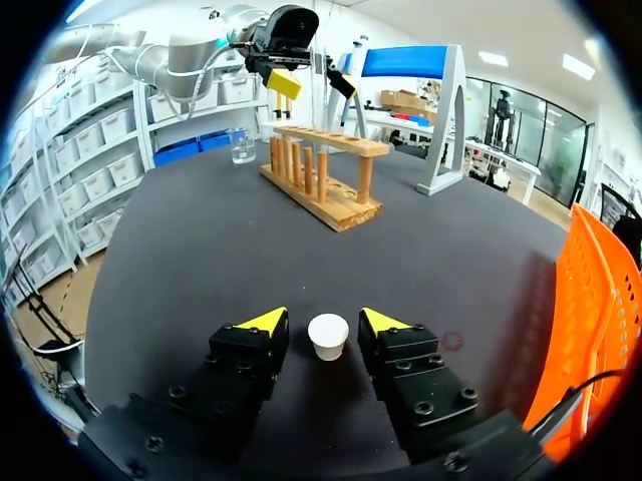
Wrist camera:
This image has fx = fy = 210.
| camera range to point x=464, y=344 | 4.3 inches |
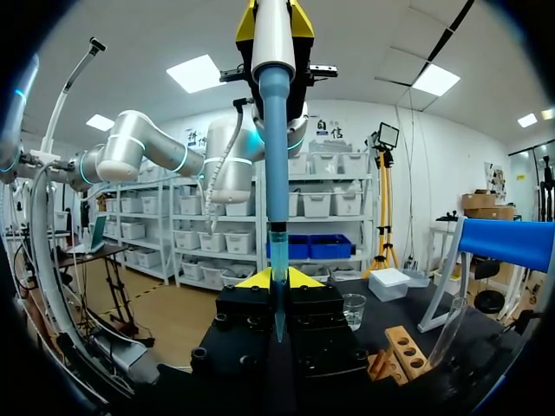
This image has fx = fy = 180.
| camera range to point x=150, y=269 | 81.9 inches |
